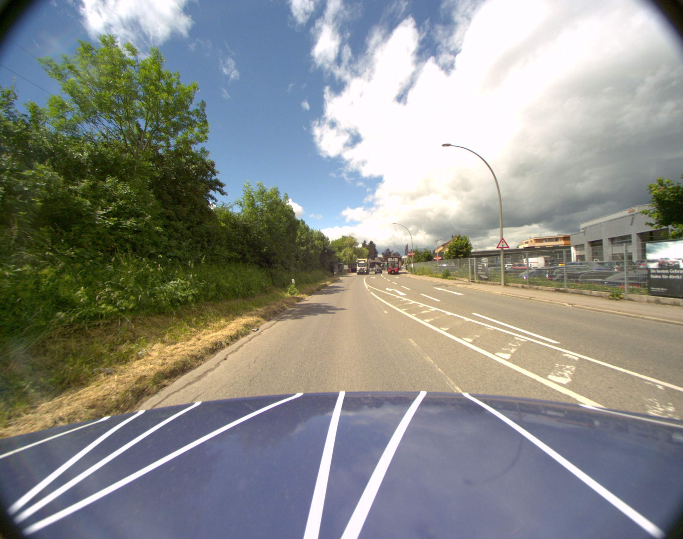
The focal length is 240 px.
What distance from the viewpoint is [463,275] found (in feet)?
76.1

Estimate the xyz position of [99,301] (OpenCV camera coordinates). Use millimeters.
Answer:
(-4795, 575, 4730)

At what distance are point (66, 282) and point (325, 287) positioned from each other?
1722 centimetres

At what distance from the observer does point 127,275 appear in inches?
233

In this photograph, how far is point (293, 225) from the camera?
19457 mm

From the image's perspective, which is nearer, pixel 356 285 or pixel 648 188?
pixel 648 188

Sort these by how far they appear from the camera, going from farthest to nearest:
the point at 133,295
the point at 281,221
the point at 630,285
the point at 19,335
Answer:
the point at 281,221 > the point at 630,285 > the point at 133,295 > the point at 19,335

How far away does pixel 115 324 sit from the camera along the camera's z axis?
4630mm

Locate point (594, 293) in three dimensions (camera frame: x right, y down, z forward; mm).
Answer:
(10784, 889, 10272)

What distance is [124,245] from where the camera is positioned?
6.38 meters

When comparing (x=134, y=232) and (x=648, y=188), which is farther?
(x=648, y=188)

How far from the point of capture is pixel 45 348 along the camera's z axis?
142 inches

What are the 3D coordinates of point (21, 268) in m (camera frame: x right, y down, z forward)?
(-5.43, -0.06, 4.05)

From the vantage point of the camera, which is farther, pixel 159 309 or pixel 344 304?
pixel 344 304

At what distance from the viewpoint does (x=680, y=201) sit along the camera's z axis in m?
8.51

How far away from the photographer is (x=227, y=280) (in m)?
9.90

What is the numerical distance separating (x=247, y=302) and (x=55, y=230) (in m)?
5.86

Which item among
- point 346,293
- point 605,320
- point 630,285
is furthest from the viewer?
point 346,293

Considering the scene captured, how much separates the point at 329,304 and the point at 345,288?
8471 millimetres

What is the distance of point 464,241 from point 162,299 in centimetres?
2980

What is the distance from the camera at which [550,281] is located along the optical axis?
1228cm

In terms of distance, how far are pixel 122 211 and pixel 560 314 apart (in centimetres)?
1374

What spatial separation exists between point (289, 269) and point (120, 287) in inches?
598
